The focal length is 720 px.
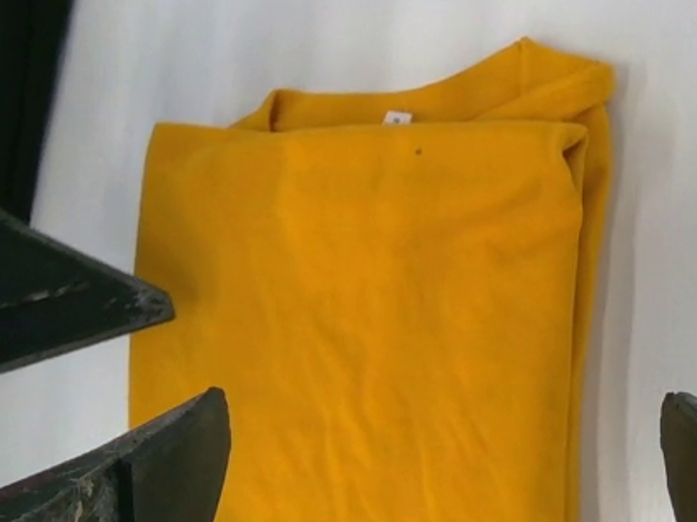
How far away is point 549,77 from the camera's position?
28.2cm

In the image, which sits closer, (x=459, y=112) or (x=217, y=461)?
(x=217, y=461)

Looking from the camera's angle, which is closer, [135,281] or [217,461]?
[217,461]

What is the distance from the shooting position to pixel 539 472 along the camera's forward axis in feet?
0.829

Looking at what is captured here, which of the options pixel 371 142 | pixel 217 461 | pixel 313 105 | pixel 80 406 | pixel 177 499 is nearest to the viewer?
pixel 177 499

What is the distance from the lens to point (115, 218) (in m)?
0.455

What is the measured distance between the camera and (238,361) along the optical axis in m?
0.335

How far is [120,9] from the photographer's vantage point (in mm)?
480

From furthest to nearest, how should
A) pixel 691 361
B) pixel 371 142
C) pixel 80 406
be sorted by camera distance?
pixel 80 406, pixel 371 142, pixel 691 361

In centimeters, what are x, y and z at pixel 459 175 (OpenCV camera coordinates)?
(4.4, -3.3, 27.9)

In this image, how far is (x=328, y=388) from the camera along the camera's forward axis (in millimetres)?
308

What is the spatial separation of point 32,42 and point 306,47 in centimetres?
22.4

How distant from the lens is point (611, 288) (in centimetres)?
26.1

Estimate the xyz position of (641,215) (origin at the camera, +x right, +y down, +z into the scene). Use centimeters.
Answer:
(11.0, -1.8, 25.8)

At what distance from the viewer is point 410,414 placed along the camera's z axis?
286 mm

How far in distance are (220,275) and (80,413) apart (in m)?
0.170

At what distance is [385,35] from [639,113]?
0.133 meters

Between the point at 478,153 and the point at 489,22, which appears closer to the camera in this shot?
the point at 478,153

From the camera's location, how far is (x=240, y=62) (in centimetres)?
40.6

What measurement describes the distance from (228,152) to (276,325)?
3.27 inches

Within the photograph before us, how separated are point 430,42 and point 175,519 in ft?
0.855

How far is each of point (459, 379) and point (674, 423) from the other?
14.8cm

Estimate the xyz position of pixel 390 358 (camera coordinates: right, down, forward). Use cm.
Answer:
(1.8, 4.0, 29.3)
